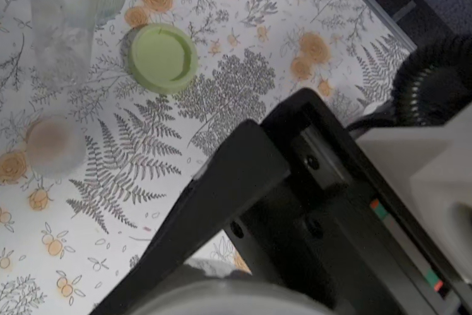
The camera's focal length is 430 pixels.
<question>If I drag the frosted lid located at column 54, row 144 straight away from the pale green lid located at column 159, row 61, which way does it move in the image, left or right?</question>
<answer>left</answer>
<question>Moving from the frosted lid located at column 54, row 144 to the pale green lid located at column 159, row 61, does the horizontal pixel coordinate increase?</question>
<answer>yes</answer>
